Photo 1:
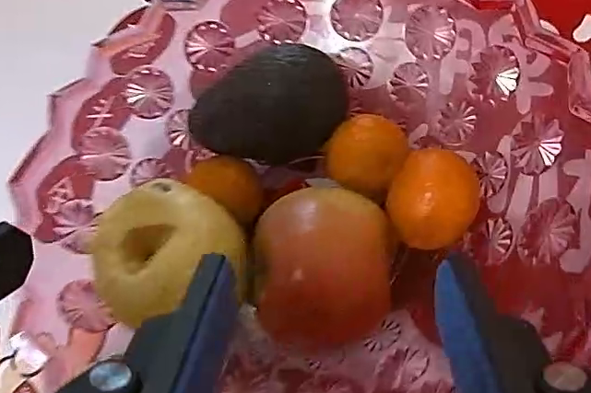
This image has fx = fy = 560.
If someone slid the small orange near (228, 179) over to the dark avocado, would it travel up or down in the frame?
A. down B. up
B. up

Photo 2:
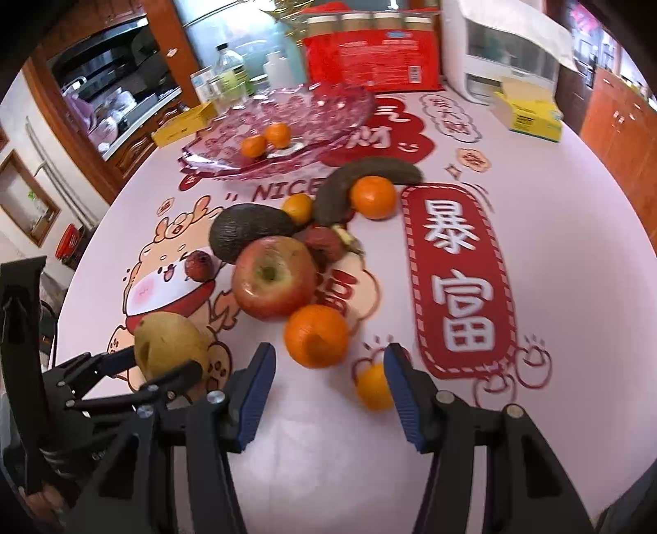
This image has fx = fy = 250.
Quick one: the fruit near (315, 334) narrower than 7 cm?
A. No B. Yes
B. Yes

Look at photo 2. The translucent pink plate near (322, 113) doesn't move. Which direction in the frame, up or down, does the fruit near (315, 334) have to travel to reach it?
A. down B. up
B. up

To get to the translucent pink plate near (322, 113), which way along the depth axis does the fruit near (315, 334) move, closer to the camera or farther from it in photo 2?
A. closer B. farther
B. farther

